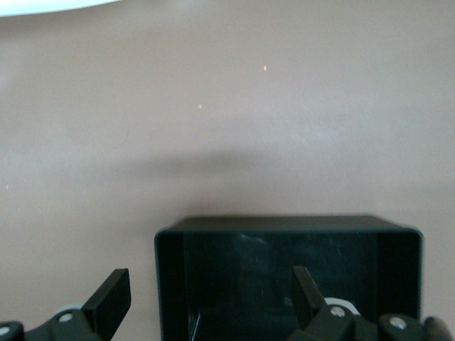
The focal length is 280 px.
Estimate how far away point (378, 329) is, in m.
0.098
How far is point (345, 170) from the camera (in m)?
0.414
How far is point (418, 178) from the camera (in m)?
0.404
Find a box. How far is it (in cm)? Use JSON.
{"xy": [225, 266], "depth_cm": 43.6}
